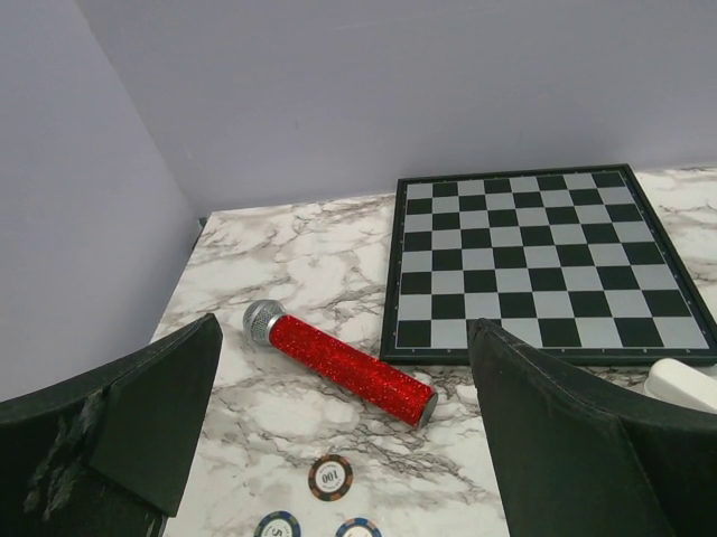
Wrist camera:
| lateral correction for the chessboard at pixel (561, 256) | right |
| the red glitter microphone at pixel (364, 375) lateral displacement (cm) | right 0.9 |
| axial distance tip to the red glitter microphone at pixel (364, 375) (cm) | 11.1 |
